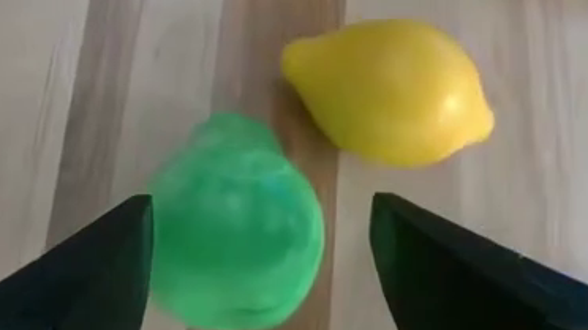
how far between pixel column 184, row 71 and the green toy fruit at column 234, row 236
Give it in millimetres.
roughly 69mm
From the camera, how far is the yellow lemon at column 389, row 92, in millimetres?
The camera is 144mm from the yellow lemon at column 389, row 92.
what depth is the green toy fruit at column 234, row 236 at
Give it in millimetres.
The depth is 118mm.
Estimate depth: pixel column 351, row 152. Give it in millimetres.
Somewhere near 175mm.
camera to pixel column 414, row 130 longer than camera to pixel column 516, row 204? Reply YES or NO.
NO
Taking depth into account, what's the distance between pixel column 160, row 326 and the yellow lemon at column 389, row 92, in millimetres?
It's about 93mm.
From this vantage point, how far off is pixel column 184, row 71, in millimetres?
Depth: 164mm.
